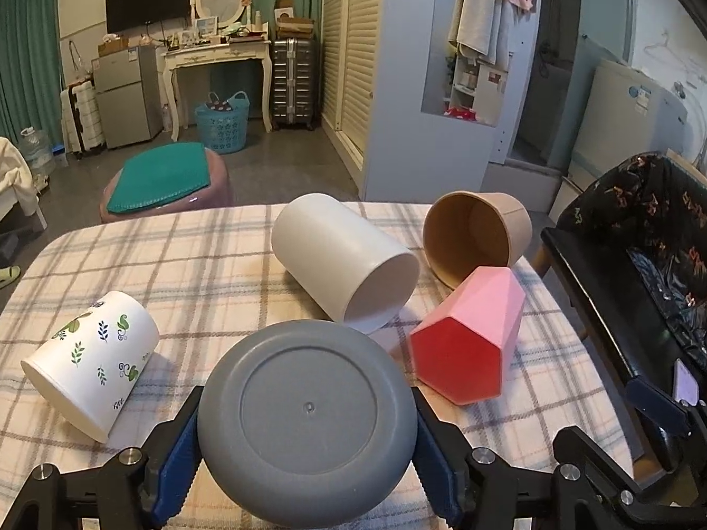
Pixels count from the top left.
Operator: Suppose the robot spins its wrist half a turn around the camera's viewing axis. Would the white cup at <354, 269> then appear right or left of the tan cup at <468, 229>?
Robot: right
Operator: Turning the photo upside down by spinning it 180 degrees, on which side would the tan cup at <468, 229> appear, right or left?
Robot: left
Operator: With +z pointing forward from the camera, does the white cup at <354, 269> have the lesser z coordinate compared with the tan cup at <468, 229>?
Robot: yes
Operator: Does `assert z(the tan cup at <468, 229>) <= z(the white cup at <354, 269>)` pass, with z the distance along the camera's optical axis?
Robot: no
